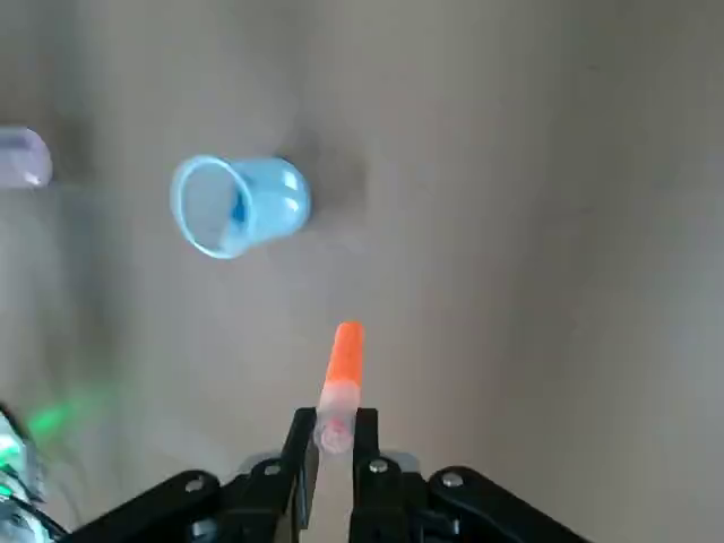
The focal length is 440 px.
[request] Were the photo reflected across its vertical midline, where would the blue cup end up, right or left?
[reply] right
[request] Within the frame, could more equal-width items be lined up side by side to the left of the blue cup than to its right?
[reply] no
